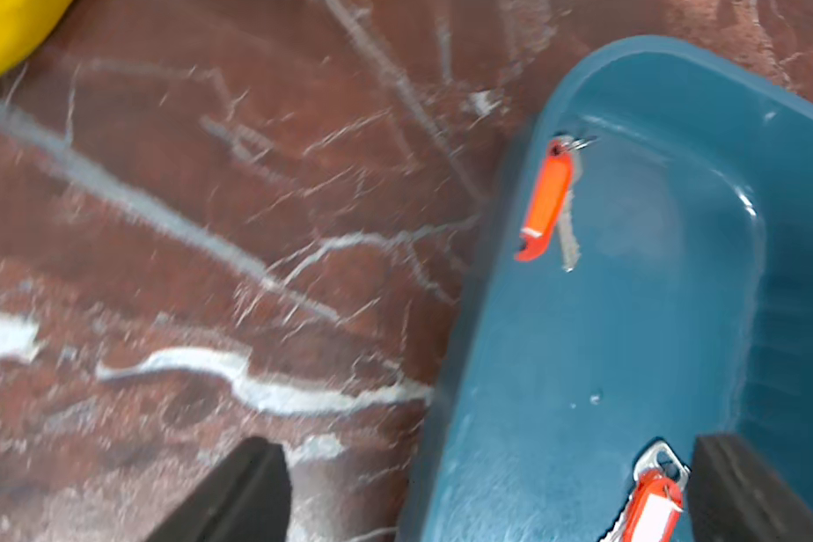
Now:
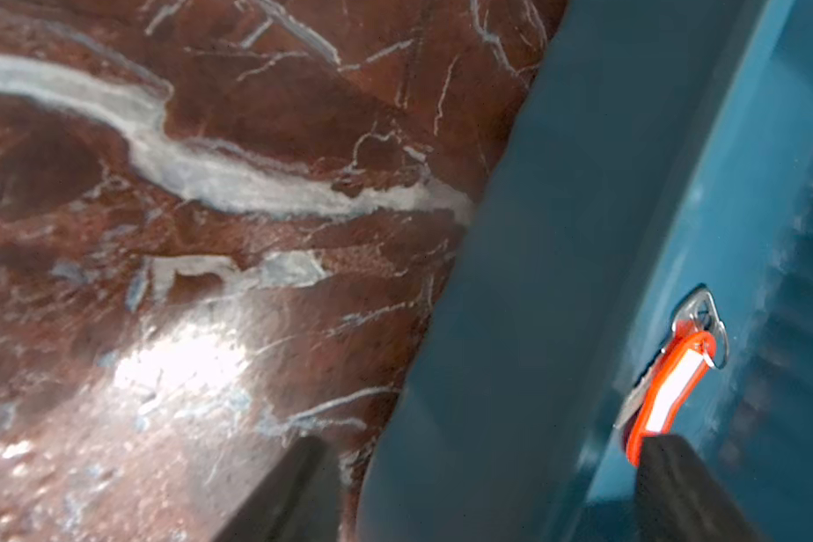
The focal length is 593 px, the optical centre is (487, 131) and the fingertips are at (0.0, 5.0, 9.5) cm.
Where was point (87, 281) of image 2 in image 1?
[213, 461]
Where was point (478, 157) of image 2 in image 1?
[434, 359]
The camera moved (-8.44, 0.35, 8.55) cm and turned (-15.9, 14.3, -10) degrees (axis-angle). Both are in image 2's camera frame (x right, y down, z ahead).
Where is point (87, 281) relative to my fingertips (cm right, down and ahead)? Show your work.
Match in image 1: (213, 461)
Lens distortion: small
Corrected for the turn = (213, 461) rotated by (15.9, -14.3, 10) degrees = (3, 240)
Shift in x = 3 - 87 = -84 px
Pixels from centre = 3 - 487 = -484 px
Depth = (focal length * move right - pixels from centre * move ahead) / shift = (593 * (-8.44) - (-484) * 8.55) / (-84) = (-5004.92 - (-4138.2)) / (-84) = -866.72 / (-84) = 10.3 cm
Right of the camera ~ -7.0 cm
Down from the camera ~ 2.4 cm
Offset = (right, down, depth) - fingertips = (-7.0, 2.4, 10.3) - (0.0, 5.0, 9.5) = (-7.0, -2.6, 0.8) cm
Would closing now pinch that exact spot? no
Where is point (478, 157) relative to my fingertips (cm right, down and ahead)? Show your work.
Match in image 1: (434, 359)
Lens distortion: small
Corrected for the turn = (434, 359) rotated by (15.9, -14.3, 10) degrees = (261, 167)
Shift in x = 261 - 478 = -217 px
Pixels from centre = 261 - 487 = -226 px
Depth = (focal length * move right - pixels from centre * move ahead) / shift = (593 * (-8.44) - (-226) * 8.55) / (-217) = (-5004.92 - (-1932.3)) / (-217) = -3072.62 / (-217) = 14.2 cm
Right of the camera = (x - centre x) * depth / focal length = (478 - 487) * 14.2 / 593 = -0.2 cm
Down from the camera = (y - centre y) * depth / focal length = (157 - 131) * 14.2 / 593 = 0.6 cm
Offset = (right, down, depth) - fingertips = (-0.2, 0.6, 14.2) - (0.0, 5.0, 9.5) = (-0.2, -4.4, 4.7) cm
Would closing now pinch that exact spot? no
